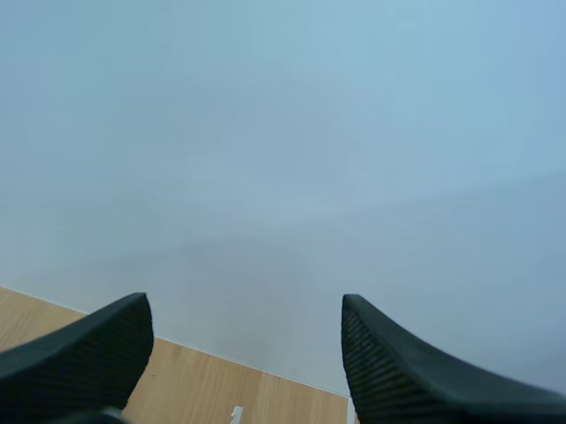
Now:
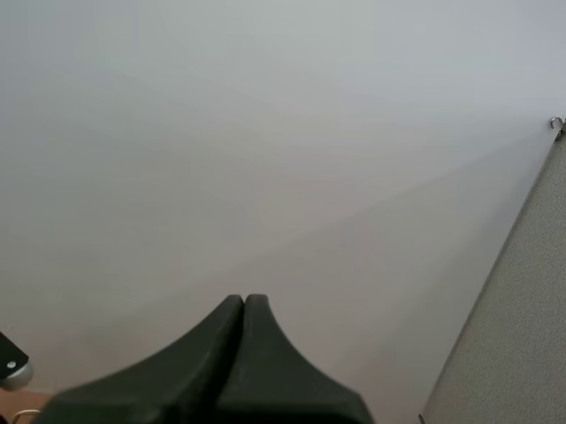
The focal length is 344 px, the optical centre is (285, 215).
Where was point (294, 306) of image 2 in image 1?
[405, 292]
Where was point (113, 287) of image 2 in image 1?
[135, 215]
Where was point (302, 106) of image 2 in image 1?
out of view
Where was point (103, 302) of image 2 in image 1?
[124, 232]
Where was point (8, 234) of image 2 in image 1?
out of view
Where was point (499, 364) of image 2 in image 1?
out of view
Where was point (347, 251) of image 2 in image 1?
[540, 232]
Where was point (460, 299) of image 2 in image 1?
out of view
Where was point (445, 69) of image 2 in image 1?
out of view
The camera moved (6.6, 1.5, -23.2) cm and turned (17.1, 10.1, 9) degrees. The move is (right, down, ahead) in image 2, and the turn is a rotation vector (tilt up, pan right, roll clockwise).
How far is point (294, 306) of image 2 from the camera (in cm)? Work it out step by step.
In image 1: (405, 292)
Lens distortion: small
Corrected for the turn = (405, 292) rotated by (-17.1, -10.1, -9) degrees = (369, 386)
Parallax in y = 386 - 306 = 80 px
Pixels from centre = 386 - 215 = 171 px
Depth = (focal length * move down - pixels from centre * move ahead) / parallax = (344 * 1.5 - 171 * (-23.2)) / 80 = (516 - (-3967.2)) / 80 = 4483.2 / 80 = 56.0 cm
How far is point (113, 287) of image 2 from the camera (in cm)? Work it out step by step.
In image 1: (135, 215)
Lens distortion: small
Corrected for the turn = (135, 215) rotated by (-17.1, -10.1, -9) degrees = (55, 360)
Parallax in y = 360 - 287 = 73 px
Pixels from centre = 360 - 215 = 145 px
Depth = (focal length * move down - pixels from centre * move ahead) / parallax = (344 * 1.5 - 145 * (-23.2)) / 73 = (516 - (-3364)) / 73 = 3880 / 73 = 53.2 cm
